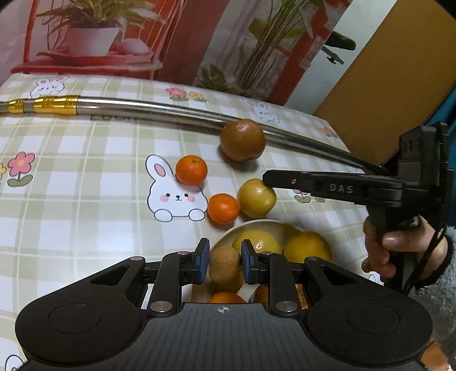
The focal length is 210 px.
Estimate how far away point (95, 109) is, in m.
0.23
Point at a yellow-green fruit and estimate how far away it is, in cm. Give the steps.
Location: (256, 198)
Opposite edges: (240, 187), (269, 211)
Apparent size = √((269 − 240)² + (211 − 187)²) = 38 px
Real size ≈ 4.0 cm
Distance = focal length × real size / apparent size = 210 × 4.0 / 38 = 22.1 cm
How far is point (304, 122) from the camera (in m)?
0.51
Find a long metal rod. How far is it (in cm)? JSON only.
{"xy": [142, 110], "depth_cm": 25.6}
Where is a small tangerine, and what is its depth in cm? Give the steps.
Location: (223, 208)
Opposite edges: (221, 226), (225, 193)
Apparent size = √((225 − 221)² + (226 − 193)²) = 33 px
Real size ≈ 3.4 cm
Distance = focal length × real size / apparent size = 210 × 3.4 / 33 = 21.6 cm
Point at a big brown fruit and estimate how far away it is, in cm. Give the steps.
Location: (242, 140)
Opposite edges: (220, 145), (264, 136)
Apparent size = √((264 − 220)² + (145 − 136)²) = 45 px
Real size ≈ 5.9 cm
Distance = focal length × real size / apparent size = 210 × 5.9 / 45 = 27.5 cm
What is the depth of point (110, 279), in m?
0.08
